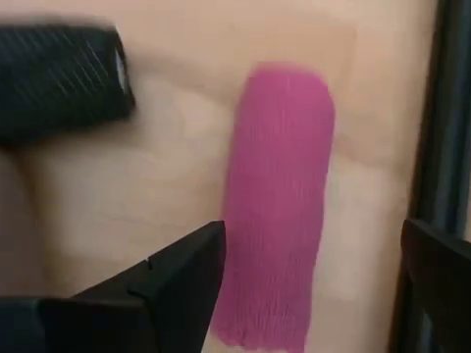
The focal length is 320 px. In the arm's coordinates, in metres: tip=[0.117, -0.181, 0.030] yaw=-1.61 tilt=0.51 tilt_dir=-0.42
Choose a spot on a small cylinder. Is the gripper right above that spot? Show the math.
Small cylinder: pixel (276, 200)
Spot straight below the gripper: (299, 230)
Error right in the picture ~ -0.009 m
Error up in the picture ~ 0.012 m
Picture right, in the arm's axes = (cos(yaw), sin(yaw)) = (cos(-1.61), sin(-1.61)) = (-0.039, -0.999)
Picture up, in the arm's axes = (-sin(yaw), cos(yaw)) = (0.999, -0.039)
Move = error right * picture right + error up * picture up = -0.009 * (-0.039, -0.999) + 0.012 * (0.999, -0.039) = (0.012, 0.009) m
New position = tip + move = (0.117, -0.181) + (0.012, 0.009) = (0.129, -0.172) m
Distance to move = sqrt(0.012**2 + 0.009**2) = 0.015 m
Lined up (within 0.02 m)? 0.015 < 0.02, so yes
